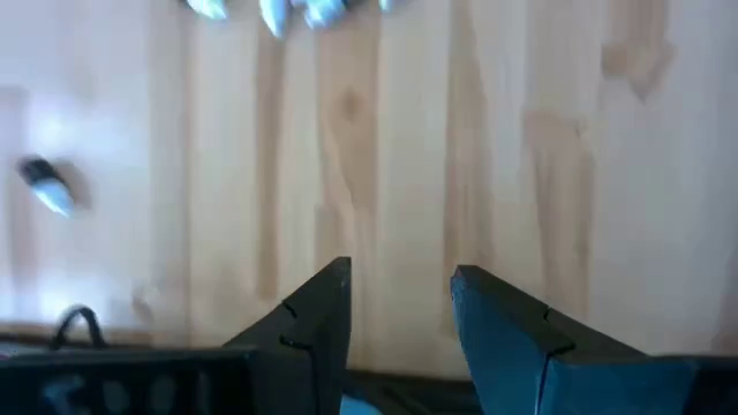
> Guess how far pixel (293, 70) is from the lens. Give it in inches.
It's 10.1in away.
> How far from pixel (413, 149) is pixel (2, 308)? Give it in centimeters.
Estimated: 36.7cm.
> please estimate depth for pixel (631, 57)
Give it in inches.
8.9in.
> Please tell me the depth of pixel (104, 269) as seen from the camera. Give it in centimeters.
Depth: 29.5cm.
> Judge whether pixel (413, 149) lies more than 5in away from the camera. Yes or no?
yes
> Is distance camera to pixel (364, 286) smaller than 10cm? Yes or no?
no
